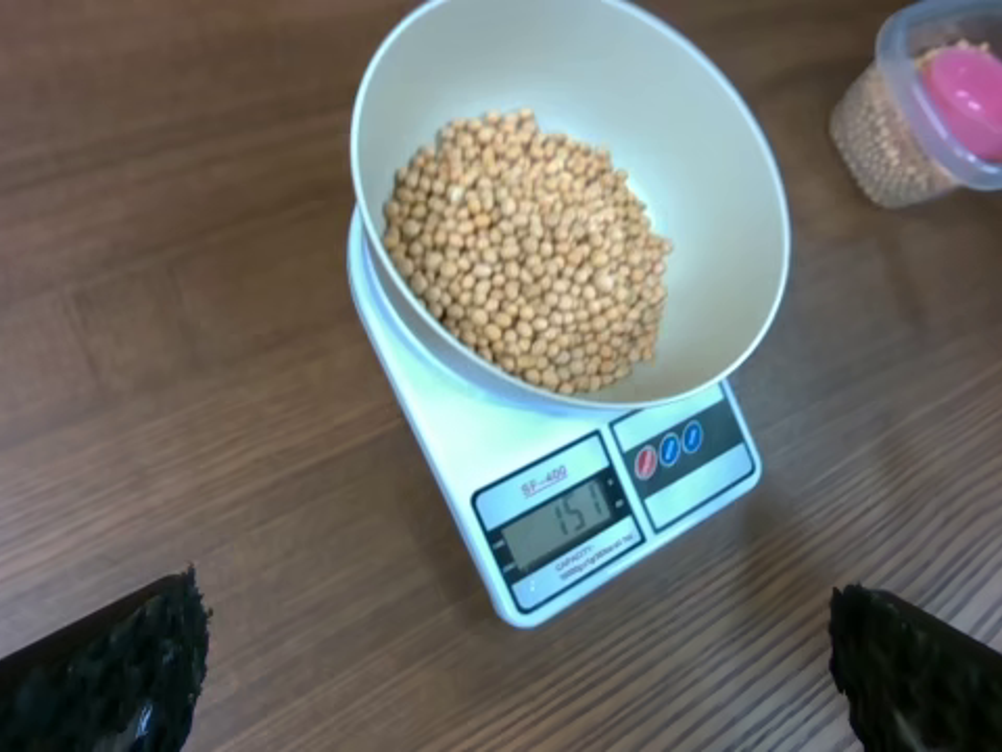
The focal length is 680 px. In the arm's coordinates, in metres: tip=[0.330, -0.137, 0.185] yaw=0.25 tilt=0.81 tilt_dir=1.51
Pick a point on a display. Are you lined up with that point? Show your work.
Display: at (573, 512)
Going straight down, the gripper lands at: (383, 597)
Gap right in the image ≈ 0.077 m
Gap up in the image ≈ 0.036 m
Image right, in the arm's axes = (cos(yaw), sin(yaw)) = (cos(0.25), sin(0.25)) = (0.969, 0.247)
Image up, in the arm's axes = (-sin(yaw), cos(yaw)) = (-0.247, 0.969)
Move = gap right × image right + gap up × image up = 0.077 × (0.969, 0.247) + 0.036 × (-0.247, 0.969) = (0.066, 0.054) m
Goal = tip + move = (0.330, -0.137) + (0.066, 0.054) = (0.396, -0.083) m
Length of the move = √(0.066² + 0.054²) = 0.085 m
Lined up (within 0.02 m)? 0.085 ≥ 0.02, so no
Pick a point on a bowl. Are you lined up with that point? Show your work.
Bowl: at (583, 61)
Going straight down, the gripper lands at: (383, 597)
Gap right in the image ≈ 0.058 m
Gap up in the image ≈ 0.214 m
Image right, in the arm's axes = (cos(yaw), sin(yaw)) = (cos(0.25), sin(0.25)) = (0.969, 0.247)
Image up, in the arm's axes = (-sin(yaw), cos(yaw)) = (-0.247, 0.969)
Move = gap right × image right + gap up × image up = 0.058 × (0.969, 0.247) + 0.214 × (-0.247, 0.969) = (0.003, 0.222) m
Goal = tip + move = (0.330, -0.137) + (0.003, 0.222) = (0.333, 0.085) m
Length of the move = √(0.003² + 0.222²) = 0.222 m
Lined up (within 0.02 m)? 0.222 ≥ 0.02, so no
